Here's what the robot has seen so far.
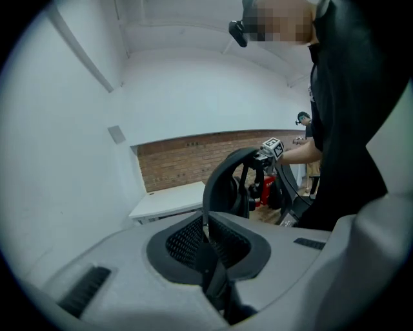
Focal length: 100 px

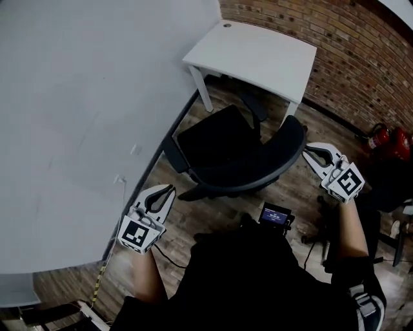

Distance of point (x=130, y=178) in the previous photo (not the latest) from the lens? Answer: 100.1 centimetres
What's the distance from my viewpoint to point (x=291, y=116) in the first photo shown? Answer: 194.3 centimetres
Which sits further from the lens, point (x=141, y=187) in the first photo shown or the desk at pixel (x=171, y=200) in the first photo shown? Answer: point (x=141, y=187) in the first photo shown
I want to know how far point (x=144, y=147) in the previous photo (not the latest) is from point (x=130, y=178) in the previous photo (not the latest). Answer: 46.2 centimetres
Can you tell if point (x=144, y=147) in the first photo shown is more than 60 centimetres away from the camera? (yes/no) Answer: yes
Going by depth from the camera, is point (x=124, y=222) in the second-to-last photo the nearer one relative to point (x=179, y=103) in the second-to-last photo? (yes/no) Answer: yes
